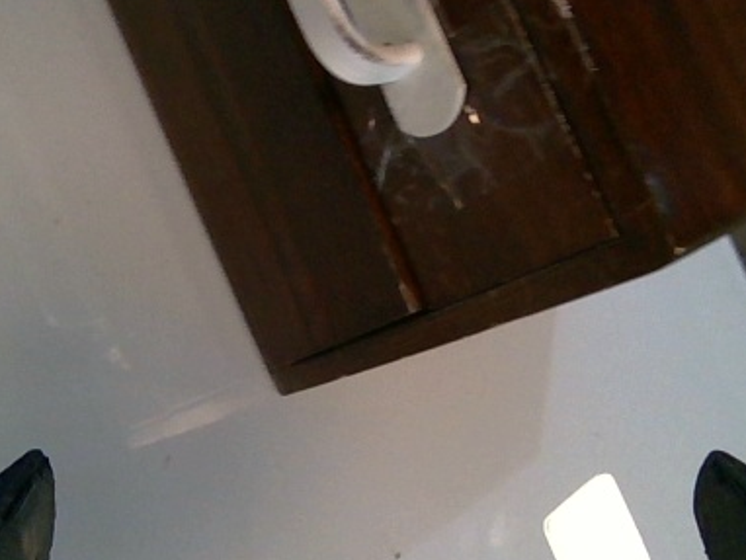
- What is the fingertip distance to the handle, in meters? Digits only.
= 0.188
